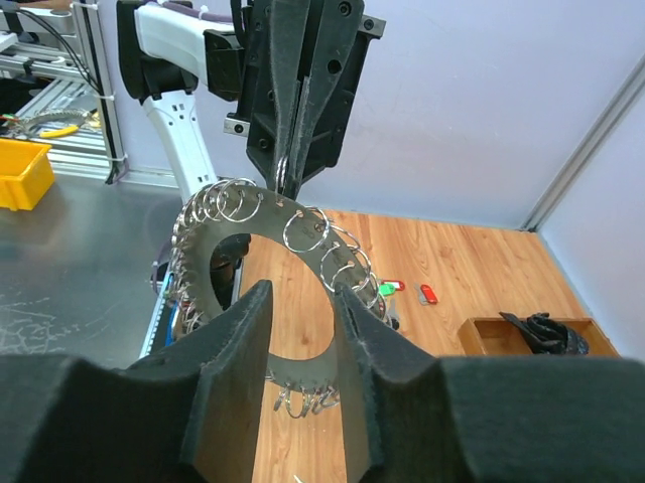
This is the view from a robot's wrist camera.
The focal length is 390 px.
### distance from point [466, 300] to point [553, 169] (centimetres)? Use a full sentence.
Going straight from point [466, 300] to point [553, 169] covers 41.7 centimetres.

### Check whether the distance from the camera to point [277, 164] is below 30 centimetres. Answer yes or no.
yes

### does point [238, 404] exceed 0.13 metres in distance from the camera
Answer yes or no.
no

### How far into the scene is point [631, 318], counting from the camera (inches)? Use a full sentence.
The camera sees point [631, 318] at a depth of 29.1 inches.

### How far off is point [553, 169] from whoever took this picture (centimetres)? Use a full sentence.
Seen from the camera, point [553, 169] lies at a depth of 92.1 centimetres.

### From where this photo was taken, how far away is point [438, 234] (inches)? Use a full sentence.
The distance between the lens and point [438, 234] is 35.7 inches.

